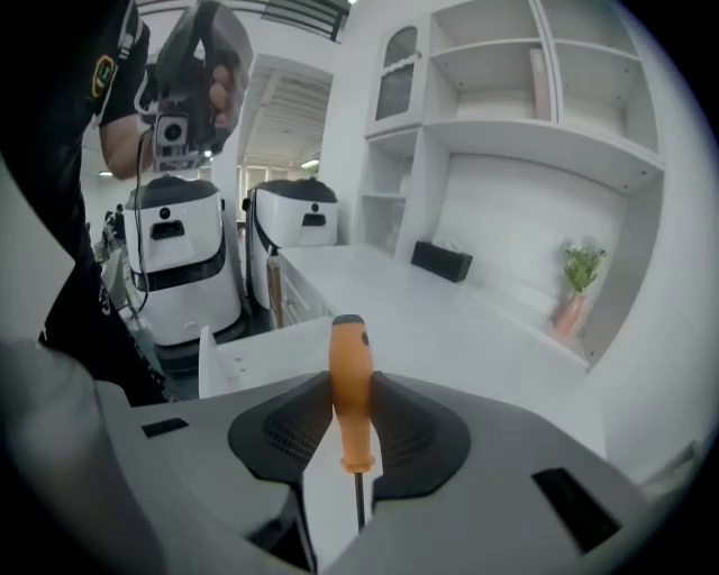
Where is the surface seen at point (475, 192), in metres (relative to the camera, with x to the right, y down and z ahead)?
(0.459, -0.377, 0.539)

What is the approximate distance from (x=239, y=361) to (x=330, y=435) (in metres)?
0.207

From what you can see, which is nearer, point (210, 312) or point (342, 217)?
point (210, 312)

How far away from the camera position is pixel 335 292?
0.386 meters

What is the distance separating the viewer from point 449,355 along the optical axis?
0.253 metres

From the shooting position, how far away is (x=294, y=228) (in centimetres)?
90.6

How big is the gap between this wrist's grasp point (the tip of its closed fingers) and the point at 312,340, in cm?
26.8

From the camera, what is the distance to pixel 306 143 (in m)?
3.021

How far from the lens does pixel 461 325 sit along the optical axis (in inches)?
13.04

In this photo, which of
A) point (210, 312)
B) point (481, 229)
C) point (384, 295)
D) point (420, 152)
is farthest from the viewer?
point (210, 312)

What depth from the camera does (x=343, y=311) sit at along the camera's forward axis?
0.325 meters

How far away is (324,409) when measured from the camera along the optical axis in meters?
0.094

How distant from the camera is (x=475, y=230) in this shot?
1.884 feet

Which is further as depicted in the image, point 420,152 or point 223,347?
point 420,152

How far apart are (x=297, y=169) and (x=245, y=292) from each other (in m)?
4.586

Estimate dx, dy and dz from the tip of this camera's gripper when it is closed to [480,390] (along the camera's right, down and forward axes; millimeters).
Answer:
(183, 96, 87)

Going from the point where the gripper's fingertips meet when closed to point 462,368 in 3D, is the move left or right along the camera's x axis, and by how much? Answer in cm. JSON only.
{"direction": "right", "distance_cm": 17.0}

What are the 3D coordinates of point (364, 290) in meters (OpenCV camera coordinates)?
(0.014, 0.005, 0.418)

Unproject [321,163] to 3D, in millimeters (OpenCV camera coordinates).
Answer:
(-340, -1145, 1331)

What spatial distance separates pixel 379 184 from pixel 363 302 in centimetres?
64.3

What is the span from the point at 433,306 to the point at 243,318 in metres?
1.083

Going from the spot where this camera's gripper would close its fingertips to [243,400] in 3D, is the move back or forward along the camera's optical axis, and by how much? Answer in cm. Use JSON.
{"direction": "back", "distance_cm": 4.7}

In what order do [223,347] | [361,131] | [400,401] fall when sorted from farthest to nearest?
1. [361,131]
2. [223,347]
3. [400,401]

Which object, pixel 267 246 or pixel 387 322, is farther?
pixel 267 246

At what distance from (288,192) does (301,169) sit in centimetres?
475.2

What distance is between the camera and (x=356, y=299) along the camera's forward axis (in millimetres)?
374

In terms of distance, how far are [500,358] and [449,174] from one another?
0.726m
